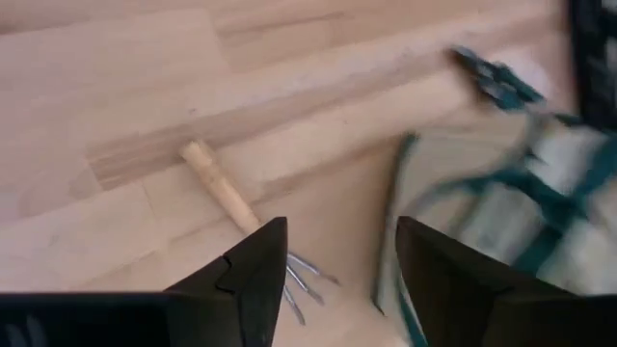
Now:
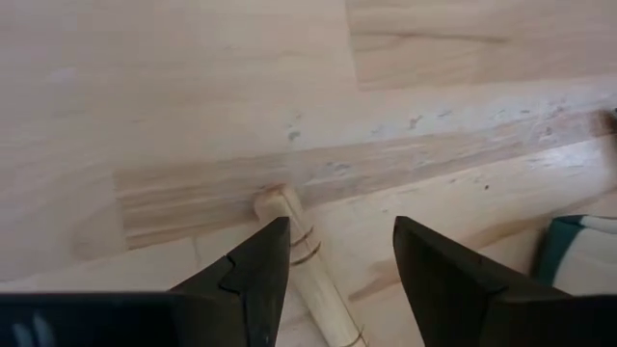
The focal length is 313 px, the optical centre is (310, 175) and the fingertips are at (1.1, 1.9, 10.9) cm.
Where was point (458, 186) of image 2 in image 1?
[323, 124]
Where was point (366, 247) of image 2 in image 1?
[259, 172]
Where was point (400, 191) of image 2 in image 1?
[278, 133]
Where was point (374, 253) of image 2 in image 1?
[265, 176]
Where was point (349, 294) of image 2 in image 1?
[251, 202]
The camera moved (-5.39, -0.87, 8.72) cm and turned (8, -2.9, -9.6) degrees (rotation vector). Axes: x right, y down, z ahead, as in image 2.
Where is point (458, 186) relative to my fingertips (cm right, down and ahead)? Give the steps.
Match in image 1: (323, 124)
Lens distortion: small
Without the rotation = (323, 124) rotated by (-8, 2.9, 9.6) degrees = (343, 172)
Disparity in x = 343 - 458 = -115 px
Pixels from centre = 343 - 310 = 33 px
Depth = (focal length · move right - pixels from centre · move ahead) / disparity = (313 · (-5.39) - 33 · 8.72) / (-115) = (-1687.07 - 287.76) / (-115) = -1974.83 / (-115) = 17.2 cm
Right of the camera = (x - centre x) · depth / focal length = (458 - 310) · 17.2 / 313 = 8.1 cm
Down from the camera = (y - centre y) · depth / focal length = (186 - 175) · 17.2 / 313 = 0.6 cm
From the fingertips = (right, down, depth) - fingertips = (8.1, 0.6, 17.2) - (1.1, 1.9, 10.9) = (7.0, -1.3, 6.3) cm
If I closed now, would that point be between the fingertips? no
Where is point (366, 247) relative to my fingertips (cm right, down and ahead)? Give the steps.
Match in image 1: (259, 172)
Lens distortion: small
Without the rotation = (259, 172) rotated by (-8, 2.9, 9.6) degrees = (272, 208)
Disparity in x = 272 - 366 = -94 px
Pixels from centre = 272 - 310 = -38 px
Depth = (focal length · move right - pixels from centre · move ahead) / disparity = (313 · (-5.39) - (-38) · 8.72) / (-94) = (-1687.07 - (-331.36)) / (-94) = -1355.71 / (-94) = 14.4 cm
Right of the camera = (x - centre x) · depth / focal length = (366 - 310) · 14.4 / 313 = 2.6 cm
Down from the camera = (y - centre y) · depth / focal length = (247 - 175) · 14.4 / 313 = 3.3 cm
From the fingertips = (right, down, depth) - fingertips = (2.6, 3.3, 14.4) - (1.1, 1.9, 10.9) = (1.5, 1.4, 3.5) cm
If I closed now, would that point be between the fingertips? no
